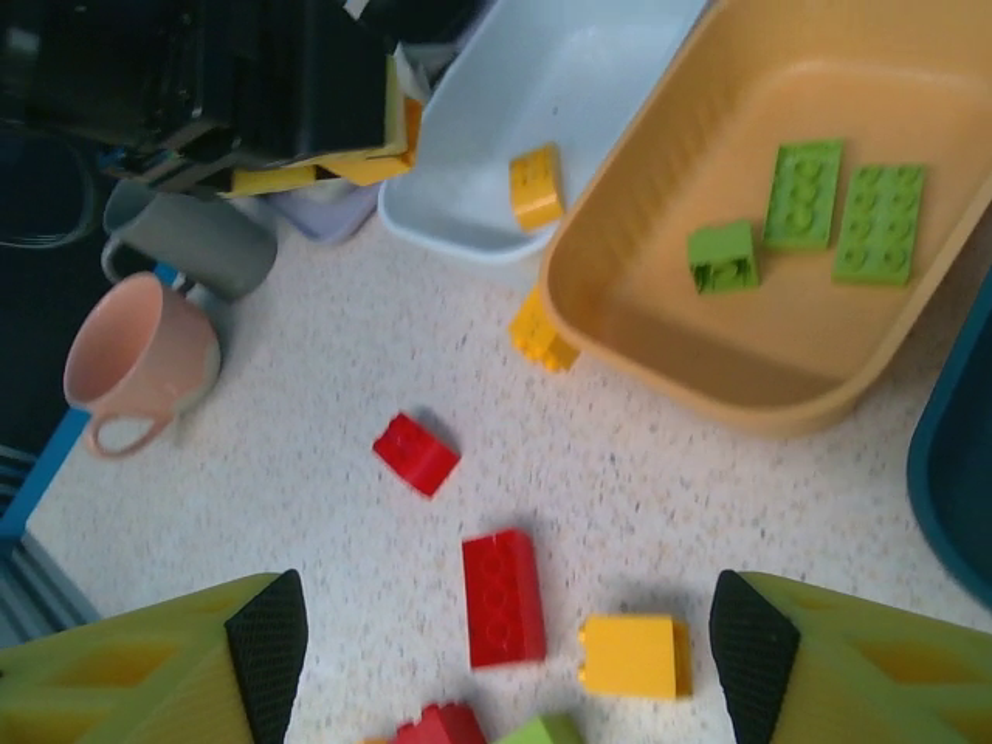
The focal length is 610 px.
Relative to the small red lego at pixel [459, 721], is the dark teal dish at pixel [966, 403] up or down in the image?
up
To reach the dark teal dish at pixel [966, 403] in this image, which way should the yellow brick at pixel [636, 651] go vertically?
up
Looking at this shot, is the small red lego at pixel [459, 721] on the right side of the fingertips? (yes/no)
no
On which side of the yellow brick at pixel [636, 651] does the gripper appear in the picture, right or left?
left
